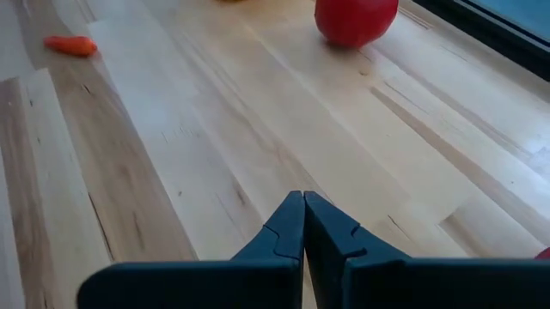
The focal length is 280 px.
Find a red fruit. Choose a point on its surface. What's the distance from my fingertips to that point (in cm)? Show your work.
Where the fingertips would meet: at (307, 203), depth ≈ 10.9 cm
Red fruit: at (354, 21), depth ≈ 22.8 cm
Forward = object depth - fingertip depth = 22.8 - 10.9 = 11.9 cm
Right of the fingertips ≈ 5.0 cm
Down from the fingertips ≈ -12.9 cm
Distance = sqrt(forward^2 + right^2 + down^2) = sqrt(11.9^2 + 5.0^2 + (-12.9)^2) = 18.2 cm
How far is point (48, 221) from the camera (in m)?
0.173
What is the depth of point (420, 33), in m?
0.280
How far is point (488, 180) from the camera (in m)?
0.191
